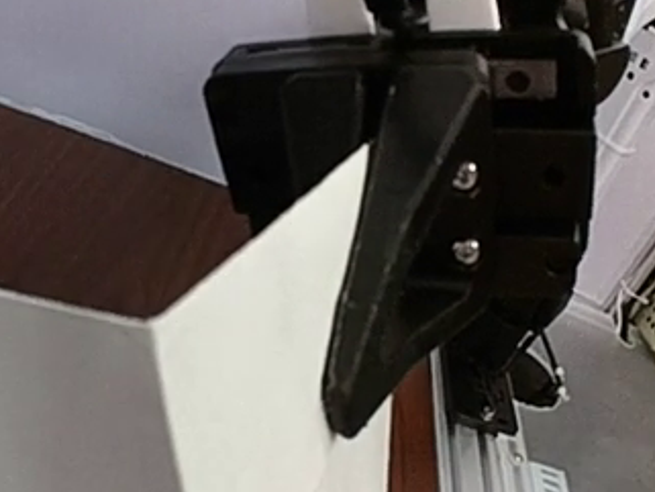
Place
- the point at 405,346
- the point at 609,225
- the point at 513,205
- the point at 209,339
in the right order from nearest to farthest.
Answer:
the point at 209,339 < the point at 405,346 < the point at 513,205 < the point at 609,225

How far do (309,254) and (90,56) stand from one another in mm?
705

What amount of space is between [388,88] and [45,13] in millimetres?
681

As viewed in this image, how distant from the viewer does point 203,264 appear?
606 mm

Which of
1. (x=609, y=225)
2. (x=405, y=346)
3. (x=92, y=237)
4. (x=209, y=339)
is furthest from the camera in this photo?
(x=609, y=225)

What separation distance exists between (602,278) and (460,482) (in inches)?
17.22

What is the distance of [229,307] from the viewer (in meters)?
0.083

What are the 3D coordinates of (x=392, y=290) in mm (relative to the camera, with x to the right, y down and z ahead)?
(12, 8, 126)

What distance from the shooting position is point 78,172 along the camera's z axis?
646mm

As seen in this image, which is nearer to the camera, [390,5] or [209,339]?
[209,339]

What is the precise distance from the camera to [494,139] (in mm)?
169

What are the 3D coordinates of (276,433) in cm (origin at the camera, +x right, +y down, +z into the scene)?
(-0.7, 2.8, 9.9)

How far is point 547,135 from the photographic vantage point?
167 mm

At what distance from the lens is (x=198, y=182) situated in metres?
0.723

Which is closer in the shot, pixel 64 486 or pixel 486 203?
pixel 64 486

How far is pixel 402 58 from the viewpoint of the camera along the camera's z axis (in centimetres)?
15.3

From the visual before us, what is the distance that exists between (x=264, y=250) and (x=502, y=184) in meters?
0.099

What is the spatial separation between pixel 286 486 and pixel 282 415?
1.3 centimetres

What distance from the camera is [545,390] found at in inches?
25.25

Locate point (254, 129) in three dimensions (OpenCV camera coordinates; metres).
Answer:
(-0.018, -0.030, 0.172)

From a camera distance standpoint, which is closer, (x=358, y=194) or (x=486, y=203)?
(x=358, y=194)

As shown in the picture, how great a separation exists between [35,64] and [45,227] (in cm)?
27.7

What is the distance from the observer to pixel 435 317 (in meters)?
0.153
